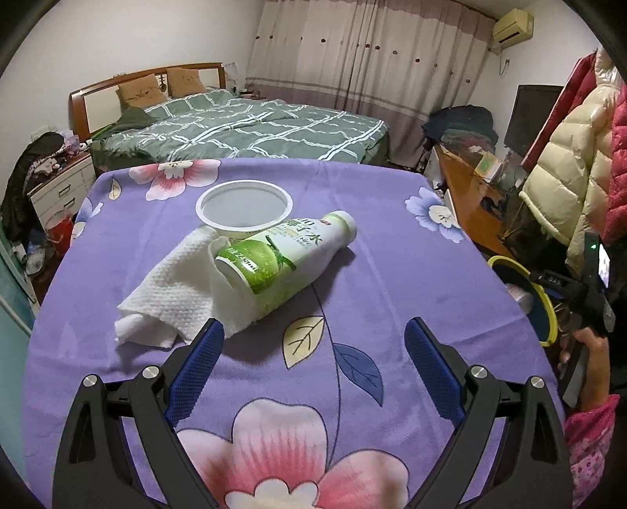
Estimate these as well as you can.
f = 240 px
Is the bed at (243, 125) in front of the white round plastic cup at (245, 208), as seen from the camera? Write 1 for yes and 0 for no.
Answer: 0
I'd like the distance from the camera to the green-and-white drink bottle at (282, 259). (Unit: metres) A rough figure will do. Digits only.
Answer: 0.18
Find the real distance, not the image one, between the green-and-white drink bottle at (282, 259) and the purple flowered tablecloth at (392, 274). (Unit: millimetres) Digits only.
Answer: 141
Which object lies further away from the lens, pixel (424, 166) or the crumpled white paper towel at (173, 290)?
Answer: pixel (424, 166)
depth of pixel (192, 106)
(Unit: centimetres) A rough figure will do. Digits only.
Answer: 168
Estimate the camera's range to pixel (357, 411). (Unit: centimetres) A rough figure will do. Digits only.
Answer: 15
